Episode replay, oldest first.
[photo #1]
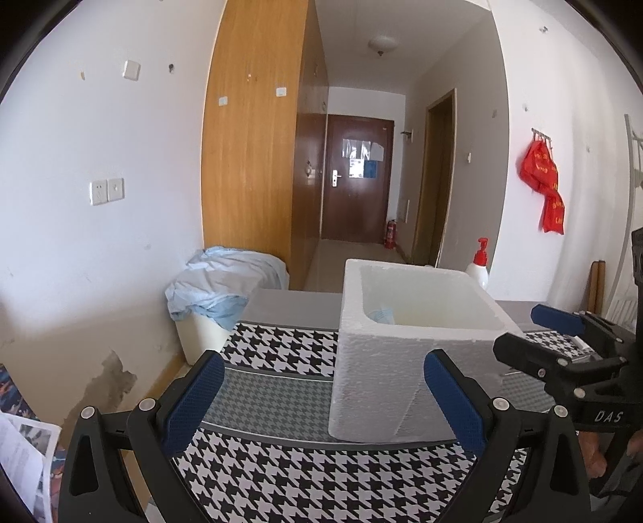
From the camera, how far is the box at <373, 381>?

about 198 millimeters

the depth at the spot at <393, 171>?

about 3516 millimeters

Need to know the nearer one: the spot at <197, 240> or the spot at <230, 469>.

the spot at <230, 469>

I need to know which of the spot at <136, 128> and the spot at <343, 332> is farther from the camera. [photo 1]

the spot at <136, 128>

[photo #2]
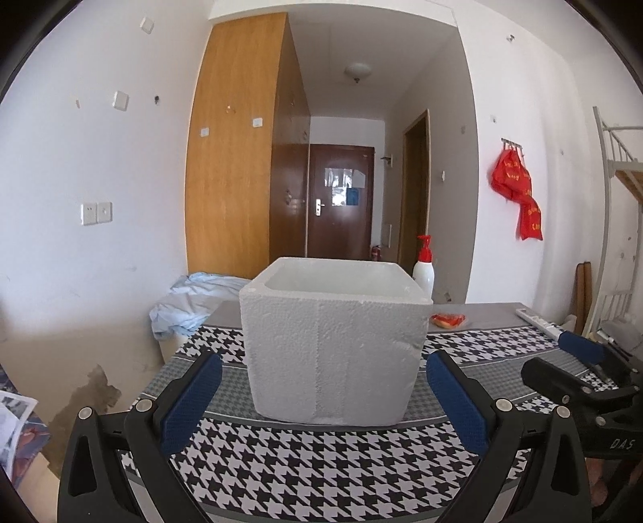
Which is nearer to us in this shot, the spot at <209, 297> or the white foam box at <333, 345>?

the white foam box at <333, 345>

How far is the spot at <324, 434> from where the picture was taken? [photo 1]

about 258 millimeters

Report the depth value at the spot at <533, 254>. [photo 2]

about 1332 millimeters

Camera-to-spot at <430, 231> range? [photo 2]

about 2027 millimeters

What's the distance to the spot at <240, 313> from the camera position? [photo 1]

about 1085 millimeters

